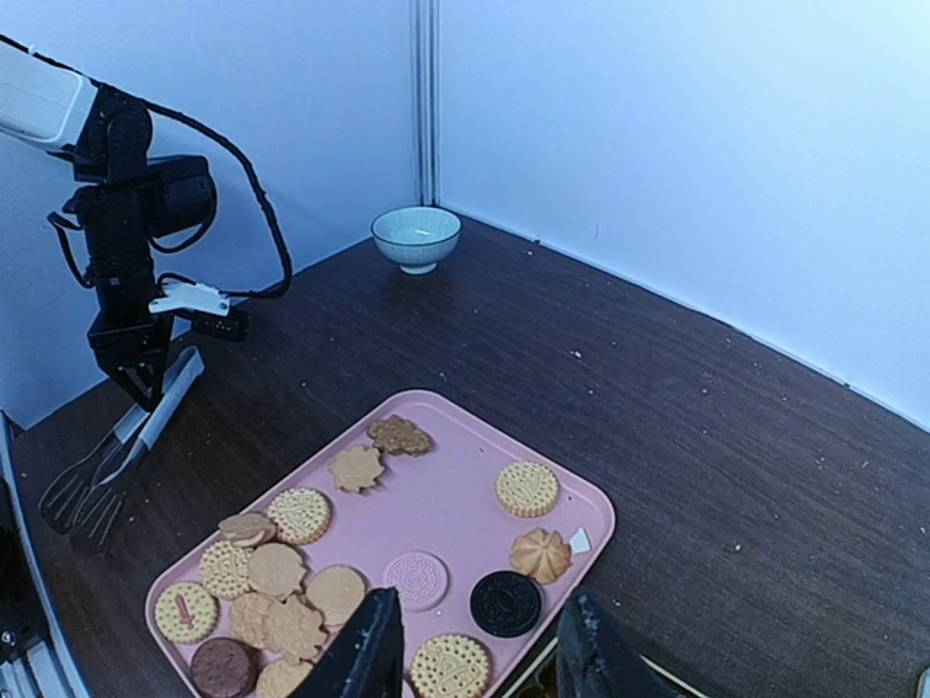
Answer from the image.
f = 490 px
How far must you still advance to be level with the pink tray at pixel (433,505) (cm)? Reply in plain English.
Along where the gripper points, the separation between its tips and the pink tray at pixel (433,505) is 21.7 centimetres.
So is the pink tray at pixel (433,505) left of the fingers, or right of them? Reply in plain English.
Relative to the gripper, the pink tray at pixel (433,505) is on the left.
